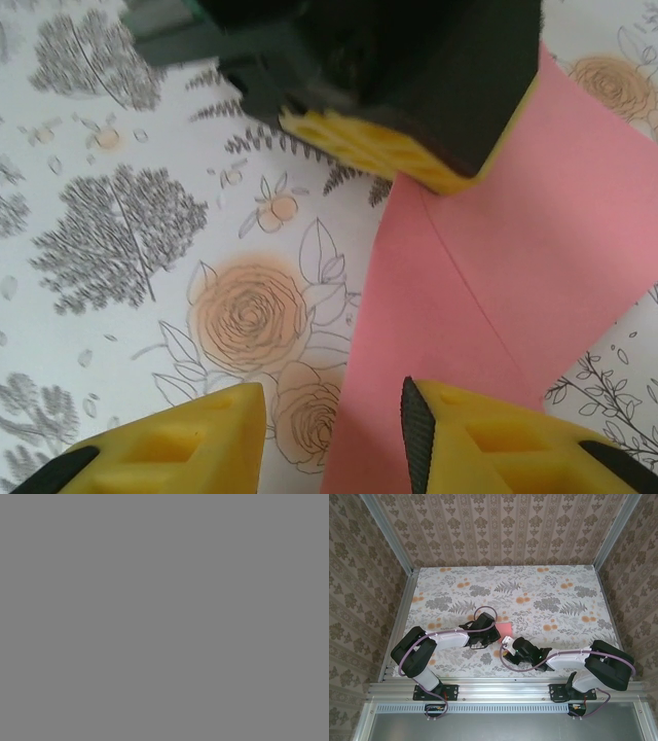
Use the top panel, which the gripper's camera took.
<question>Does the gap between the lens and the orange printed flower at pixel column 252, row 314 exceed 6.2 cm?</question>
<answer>yes</answer>
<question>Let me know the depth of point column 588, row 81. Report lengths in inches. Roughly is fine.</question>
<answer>Close to 7 in.</answer>
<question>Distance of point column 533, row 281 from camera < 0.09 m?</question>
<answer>no</answer>
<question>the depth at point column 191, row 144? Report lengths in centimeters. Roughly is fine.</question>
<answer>Its depth is about 17 cm.</answer>
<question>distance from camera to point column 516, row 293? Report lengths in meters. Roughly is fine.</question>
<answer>0.14 m or so.</answer>
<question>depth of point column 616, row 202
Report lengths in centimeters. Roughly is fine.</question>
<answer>It's 15 cm away.</answer>
